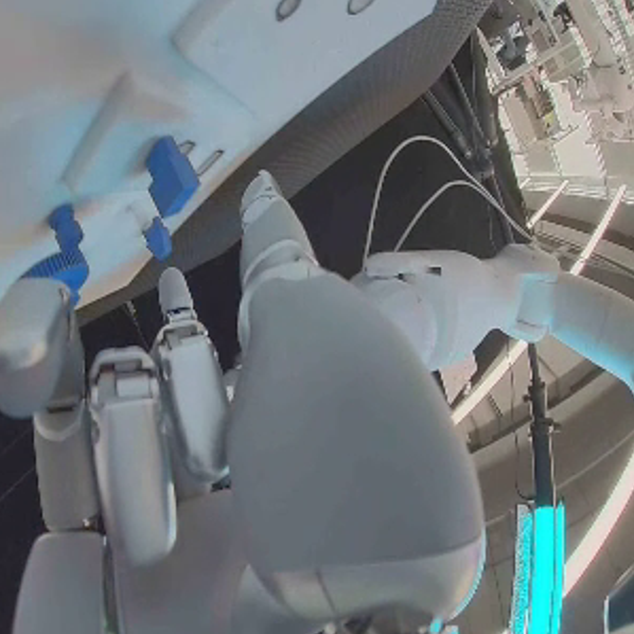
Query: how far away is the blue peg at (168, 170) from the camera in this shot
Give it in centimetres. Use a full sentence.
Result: The camera is separated from the blue peg at (168, 170) by 11.0cm.
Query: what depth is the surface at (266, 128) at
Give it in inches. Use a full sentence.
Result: In camera coordinates, the surface at (266, 128) has a depth of 7.9in.
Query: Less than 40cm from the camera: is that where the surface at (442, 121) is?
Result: No
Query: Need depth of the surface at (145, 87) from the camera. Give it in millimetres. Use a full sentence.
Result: Looking through the camera, the surface at (145, 87) is about 79mm away.
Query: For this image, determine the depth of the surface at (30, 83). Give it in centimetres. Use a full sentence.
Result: The surface at (30, 83) has a depth from the camera of 4.1cm.
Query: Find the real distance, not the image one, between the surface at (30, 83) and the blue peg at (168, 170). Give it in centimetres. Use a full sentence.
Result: In the real scene, the surface at (30, 83) and the blue peg at (168, 170) are separated by 6.9cm, point to point.
